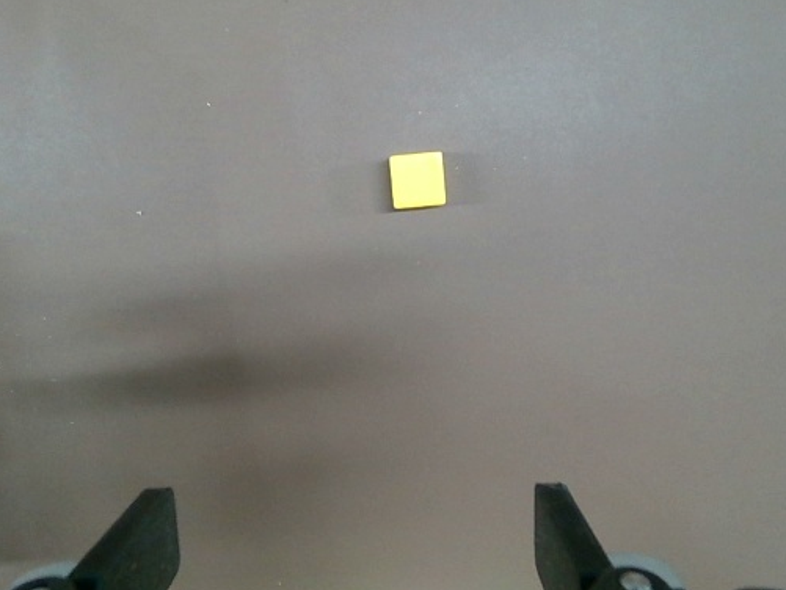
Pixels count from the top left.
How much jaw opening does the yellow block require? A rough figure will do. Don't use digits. five centimetres
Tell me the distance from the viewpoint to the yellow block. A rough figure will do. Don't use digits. fifty-eight centimetres
